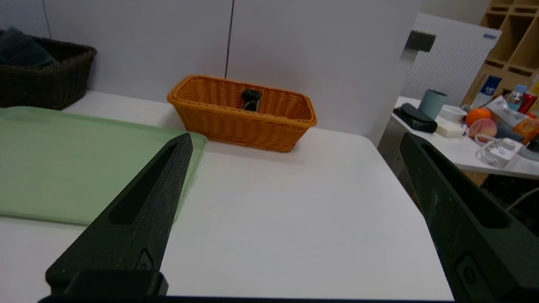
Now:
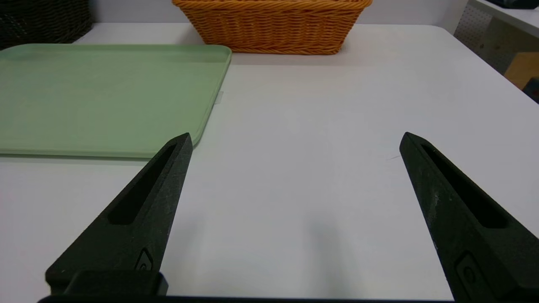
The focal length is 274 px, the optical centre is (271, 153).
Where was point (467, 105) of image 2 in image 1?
[375, 208]
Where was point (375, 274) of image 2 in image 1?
out of view
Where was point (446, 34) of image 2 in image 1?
[371, 146]
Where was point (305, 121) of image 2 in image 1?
[259, 210]
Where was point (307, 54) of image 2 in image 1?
[266, 150]
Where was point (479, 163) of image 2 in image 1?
[375, 255]
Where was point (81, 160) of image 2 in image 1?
[76, 226]
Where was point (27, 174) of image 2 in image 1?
[26, 235]
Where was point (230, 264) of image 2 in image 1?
out of view
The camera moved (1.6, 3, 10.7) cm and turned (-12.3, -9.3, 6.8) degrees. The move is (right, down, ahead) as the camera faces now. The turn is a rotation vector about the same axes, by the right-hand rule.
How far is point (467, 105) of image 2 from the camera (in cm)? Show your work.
In image 1: (375, 208)
Lens distortion: small
Without the rotation = (375, 208) rotated by (12.3, 9.3, -6.8) degrees = (430, 134)
Parallax in x = 430 - 467 = -37 px
Pixels from centre = 430 - 271 = 159 px
Depth = (focal length * move right - pixels from centre * move ahead) / parallax = (274 * 1.6 - 159 * 10.7) / (-37) = (438.4 - 1701.3) / (-37) = -1262.9 / (-37) = 34.1 cm
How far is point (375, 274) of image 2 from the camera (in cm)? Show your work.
In image 1: out of view, so can't triangulate
Depth by eye: about 18.1 cm
